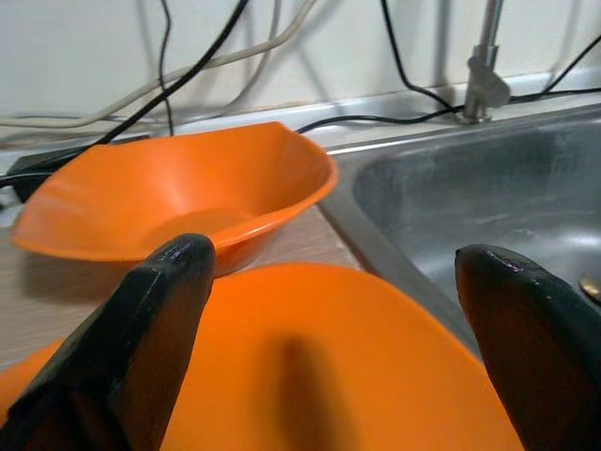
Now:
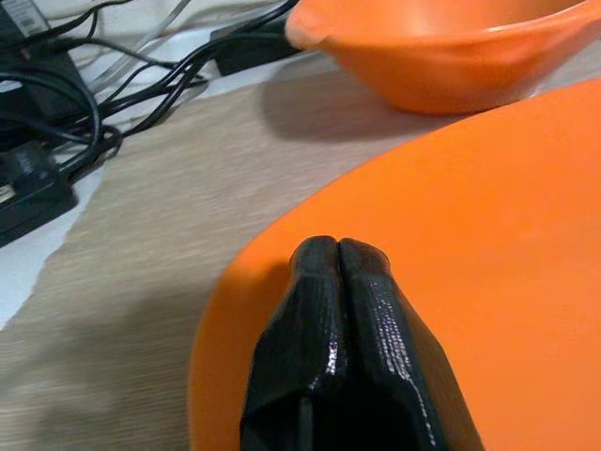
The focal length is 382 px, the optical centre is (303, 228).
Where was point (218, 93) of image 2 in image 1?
[5, 225]
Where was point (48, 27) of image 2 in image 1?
out of view
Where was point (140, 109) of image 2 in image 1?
out of view
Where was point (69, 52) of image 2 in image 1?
out of view
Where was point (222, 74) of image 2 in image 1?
[21, 200]
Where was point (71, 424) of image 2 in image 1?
out of view
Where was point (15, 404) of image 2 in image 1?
out of view
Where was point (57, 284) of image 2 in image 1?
out of view
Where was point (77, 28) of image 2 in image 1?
out of view
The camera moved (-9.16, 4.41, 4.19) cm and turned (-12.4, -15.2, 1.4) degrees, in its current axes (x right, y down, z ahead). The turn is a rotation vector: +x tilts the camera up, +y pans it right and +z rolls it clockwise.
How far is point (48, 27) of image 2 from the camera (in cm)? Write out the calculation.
Match in image 1: out of view, so can't triangulate
Depth by eye ≈ 36.5 cm
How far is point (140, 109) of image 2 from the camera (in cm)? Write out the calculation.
Match in image 1: out of view, so can't triangulate
Depth by eye ≈ 31.5 cm
